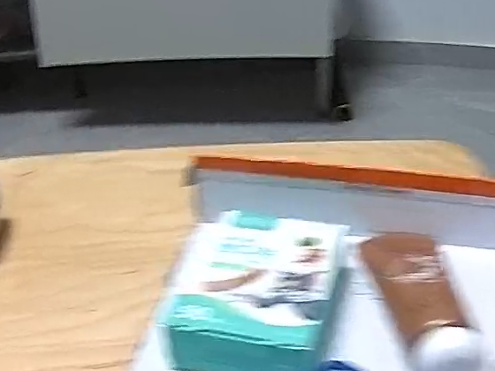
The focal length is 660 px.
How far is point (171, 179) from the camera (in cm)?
46.5
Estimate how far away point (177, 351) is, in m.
0.304
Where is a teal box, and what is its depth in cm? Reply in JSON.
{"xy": [251, 310], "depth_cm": 29.9}
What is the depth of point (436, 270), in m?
0.332
